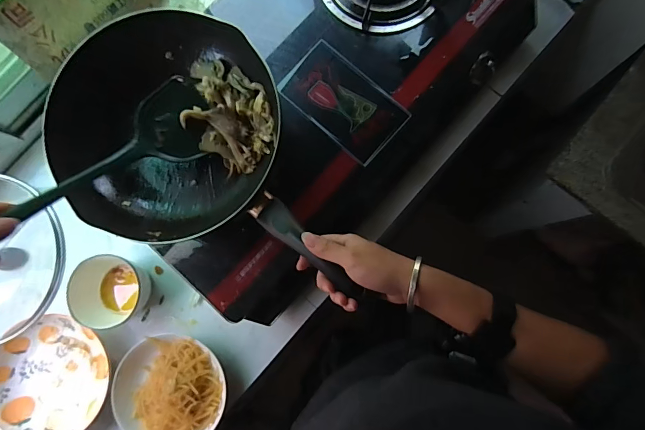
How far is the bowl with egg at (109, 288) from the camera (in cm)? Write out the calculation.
Edges: (65, 292), (151, 292)
True span: about 14.2 cm
Apparent span = 151 - 65 = 86 px
Focal length: about 370 px
Distance = focal length * true span / apparent span = 370 * 14.2 / 86 = 61.1 cm
